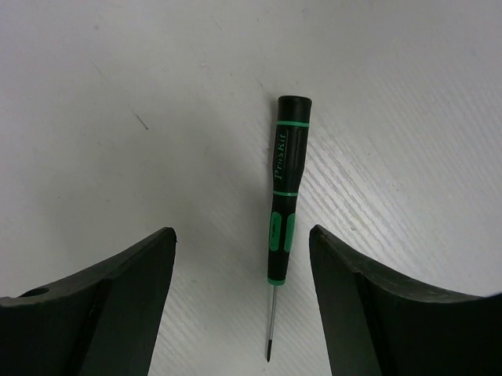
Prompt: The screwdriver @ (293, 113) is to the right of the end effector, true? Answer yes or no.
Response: Yes

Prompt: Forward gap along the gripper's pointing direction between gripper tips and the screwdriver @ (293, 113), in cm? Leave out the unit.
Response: 4

